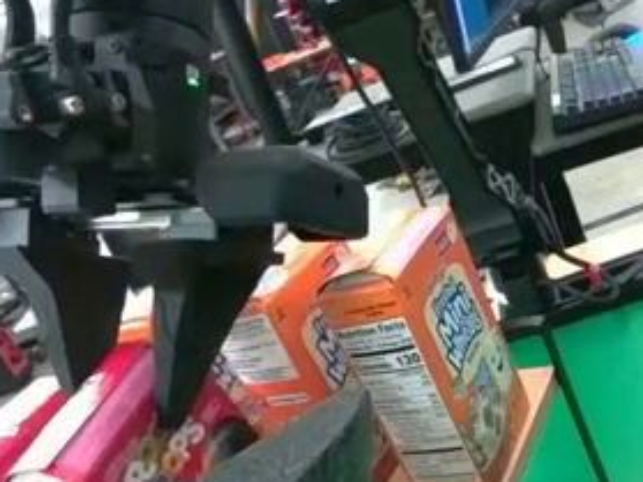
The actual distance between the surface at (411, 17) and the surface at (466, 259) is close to 260 mm.
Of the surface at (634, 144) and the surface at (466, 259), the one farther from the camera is the surface at (634, 144).
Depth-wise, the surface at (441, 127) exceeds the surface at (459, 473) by 280 mm.
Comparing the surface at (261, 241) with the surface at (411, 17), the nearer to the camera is the surface at (261, 241).
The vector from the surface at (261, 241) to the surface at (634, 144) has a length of 912 mm.
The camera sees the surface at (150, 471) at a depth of 297 mm.
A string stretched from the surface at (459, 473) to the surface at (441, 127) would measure 347 mm.
